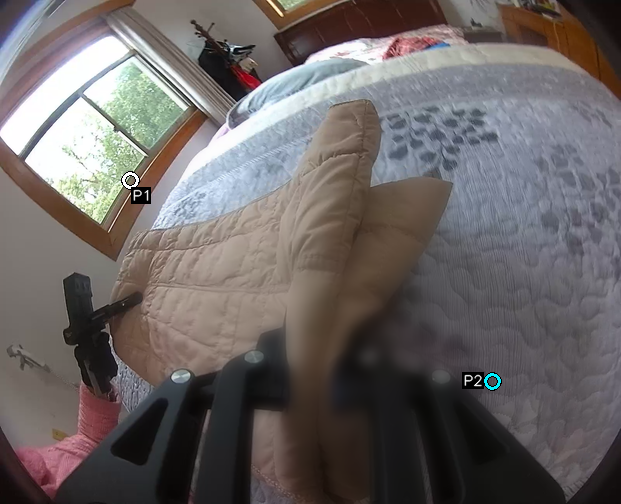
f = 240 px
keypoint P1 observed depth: 50.2 inches
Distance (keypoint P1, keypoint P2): 76.0 inches
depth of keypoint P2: 4.5 inches
